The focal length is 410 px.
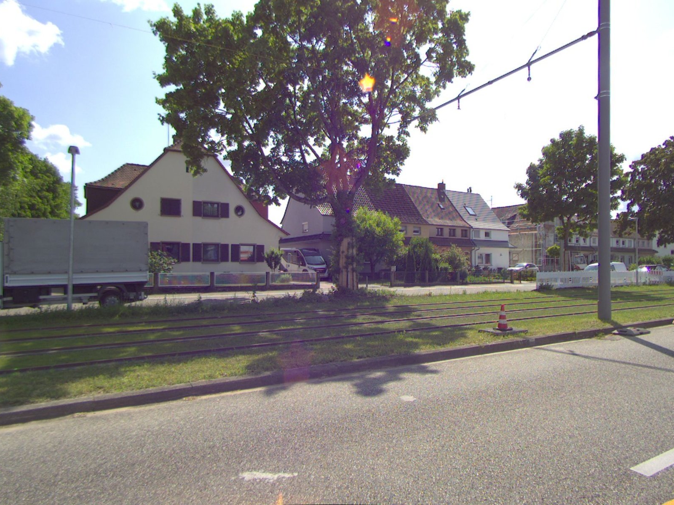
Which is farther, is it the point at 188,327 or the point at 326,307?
the point at 326,307

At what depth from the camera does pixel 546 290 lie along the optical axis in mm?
21381

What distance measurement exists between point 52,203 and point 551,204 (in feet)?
135

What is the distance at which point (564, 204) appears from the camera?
2504 cm

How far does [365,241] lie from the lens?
1347 inches

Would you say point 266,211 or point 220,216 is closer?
point 220,216

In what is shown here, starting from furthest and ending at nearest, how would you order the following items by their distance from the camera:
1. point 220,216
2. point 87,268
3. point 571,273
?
point 220,216 → point 571,273 → point 87,268

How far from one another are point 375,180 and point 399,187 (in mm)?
27766

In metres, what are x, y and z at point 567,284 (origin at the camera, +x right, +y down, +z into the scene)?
(14.42, 1.90, 25.97)

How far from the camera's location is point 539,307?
13.8m

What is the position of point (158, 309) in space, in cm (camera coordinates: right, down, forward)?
(-519, 161, 1204)

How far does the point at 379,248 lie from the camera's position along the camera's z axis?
3475 cm

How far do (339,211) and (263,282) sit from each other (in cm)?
815

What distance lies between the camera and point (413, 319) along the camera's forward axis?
36.2 ft

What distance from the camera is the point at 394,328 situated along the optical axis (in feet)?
30.7

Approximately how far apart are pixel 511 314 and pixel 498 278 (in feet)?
80.7

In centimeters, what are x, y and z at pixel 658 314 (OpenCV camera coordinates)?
(863, 162, 1117)

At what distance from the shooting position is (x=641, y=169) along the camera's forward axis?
3696 centimetres

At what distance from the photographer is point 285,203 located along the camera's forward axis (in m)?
43.8

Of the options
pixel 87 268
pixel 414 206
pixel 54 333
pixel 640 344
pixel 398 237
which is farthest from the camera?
pixel 414 206

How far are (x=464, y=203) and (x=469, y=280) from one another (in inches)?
827

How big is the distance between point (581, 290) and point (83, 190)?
29.7 m
